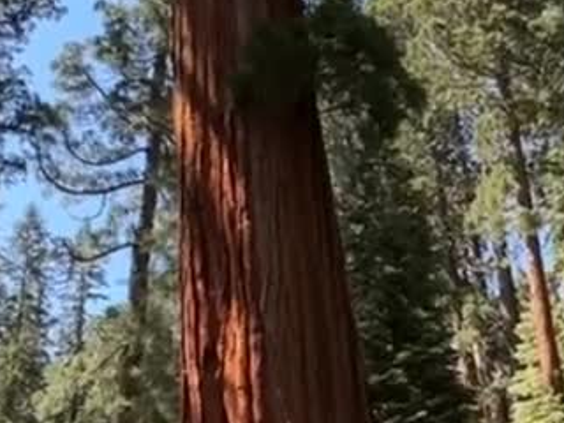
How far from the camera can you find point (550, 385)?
1606 cm

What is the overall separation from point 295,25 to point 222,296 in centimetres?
99

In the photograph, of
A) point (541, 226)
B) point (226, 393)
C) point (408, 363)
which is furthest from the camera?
point (541, 226)

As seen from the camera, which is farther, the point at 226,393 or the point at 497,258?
the point at 497,258

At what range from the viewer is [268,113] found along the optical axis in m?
3.49

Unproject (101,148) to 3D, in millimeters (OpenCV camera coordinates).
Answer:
(-2509, -866, 14154)

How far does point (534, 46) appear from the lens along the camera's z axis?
19812 millimetres

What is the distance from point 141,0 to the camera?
1491cm

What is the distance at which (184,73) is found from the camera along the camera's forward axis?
375 cm

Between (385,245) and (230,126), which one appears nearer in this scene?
(230,126)

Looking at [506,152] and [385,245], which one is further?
[506,152]

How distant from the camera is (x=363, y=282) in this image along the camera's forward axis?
1255 centimetres

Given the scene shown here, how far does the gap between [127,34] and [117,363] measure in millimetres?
4835

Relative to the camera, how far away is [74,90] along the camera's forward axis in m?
14.2

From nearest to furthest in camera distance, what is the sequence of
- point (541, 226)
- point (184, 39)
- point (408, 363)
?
point (184, 39) < point (408, 363) < point (541, 226)

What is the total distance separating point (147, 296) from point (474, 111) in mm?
9846

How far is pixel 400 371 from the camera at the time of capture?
12236 mm

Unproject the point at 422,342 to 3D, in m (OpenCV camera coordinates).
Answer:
(1.77, 1.65, 12.63)

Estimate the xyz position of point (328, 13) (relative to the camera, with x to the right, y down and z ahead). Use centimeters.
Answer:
(17, -71, 363)

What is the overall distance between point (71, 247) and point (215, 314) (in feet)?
38.7

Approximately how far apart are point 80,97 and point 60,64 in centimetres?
56

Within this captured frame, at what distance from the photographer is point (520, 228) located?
18549 mm

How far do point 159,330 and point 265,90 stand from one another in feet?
31.9
